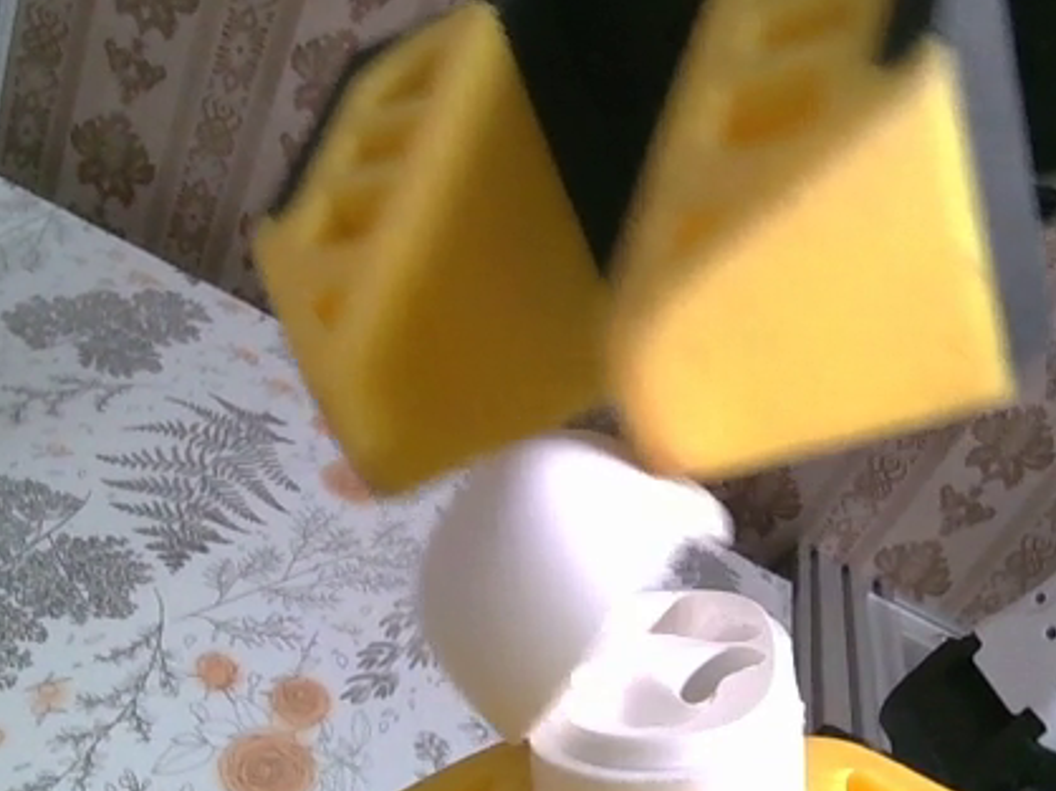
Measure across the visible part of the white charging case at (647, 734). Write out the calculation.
Actual size ≈ 2.1 cm
Edge pixels: (532, 782), (793, 674)
Size in pixels = √((793 - 532)² + (782 - 674)²) = 282 px
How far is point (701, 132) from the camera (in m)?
0.088
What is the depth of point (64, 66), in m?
0.721
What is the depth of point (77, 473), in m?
0.500
